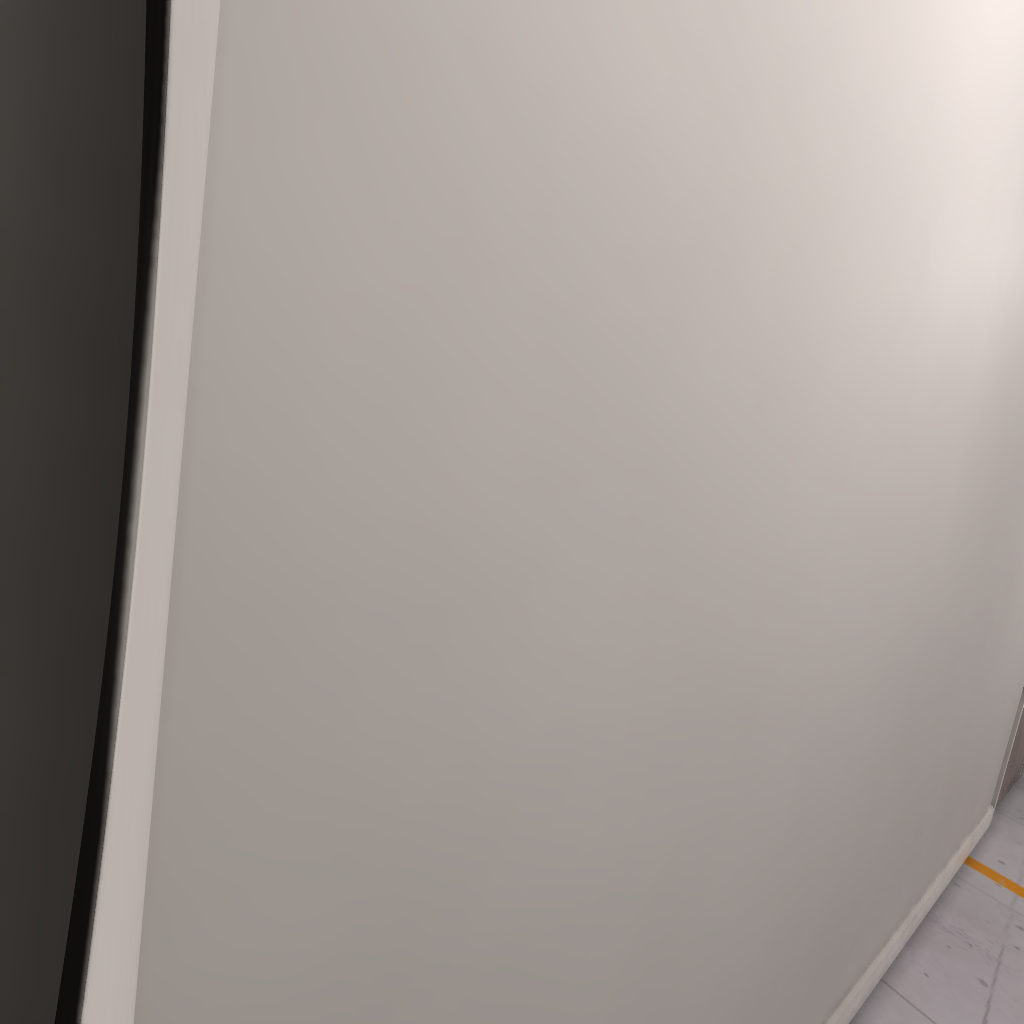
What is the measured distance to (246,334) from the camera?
0.239 meters

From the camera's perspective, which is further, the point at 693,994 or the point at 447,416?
the point at 693,994

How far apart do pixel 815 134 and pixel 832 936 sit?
1.507m

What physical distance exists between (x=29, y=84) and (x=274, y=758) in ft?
1.102

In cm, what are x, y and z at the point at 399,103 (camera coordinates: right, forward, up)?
(-6.2, 26.0, 22.7)

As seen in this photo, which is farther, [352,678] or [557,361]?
[557,361]

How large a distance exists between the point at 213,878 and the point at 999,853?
10.119ft

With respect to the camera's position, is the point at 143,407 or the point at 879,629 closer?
the point at 143,407

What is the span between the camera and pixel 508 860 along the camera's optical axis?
0.414 m

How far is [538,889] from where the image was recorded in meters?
0.444

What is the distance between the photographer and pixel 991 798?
215.1 centimetres

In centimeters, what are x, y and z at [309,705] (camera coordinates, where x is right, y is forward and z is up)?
(-12.5, 29.0, -12.0)

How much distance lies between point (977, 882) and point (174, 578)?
112.99 inches

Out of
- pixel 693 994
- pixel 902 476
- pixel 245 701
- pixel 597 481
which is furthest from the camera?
pixel 902 476

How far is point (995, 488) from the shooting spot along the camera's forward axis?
3.874 ft

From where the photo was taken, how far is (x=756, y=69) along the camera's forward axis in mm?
418

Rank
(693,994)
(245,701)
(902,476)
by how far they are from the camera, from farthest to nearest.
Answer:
1. (902,476)
2. (693,994)
3. (245,701)

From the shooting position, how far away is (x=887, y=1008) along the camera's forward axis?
4.205ft

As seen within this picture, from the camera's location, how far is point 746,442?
0.512 metres

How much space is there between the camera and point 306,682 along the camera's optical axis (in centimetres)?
28.6

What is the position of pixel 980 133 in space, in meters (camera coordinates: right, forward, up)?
(0.732, 0.732, 0.591)

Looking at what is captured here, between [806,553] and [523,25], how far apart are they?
640 mm

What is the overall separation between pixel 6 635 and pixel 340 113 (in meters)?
0.298
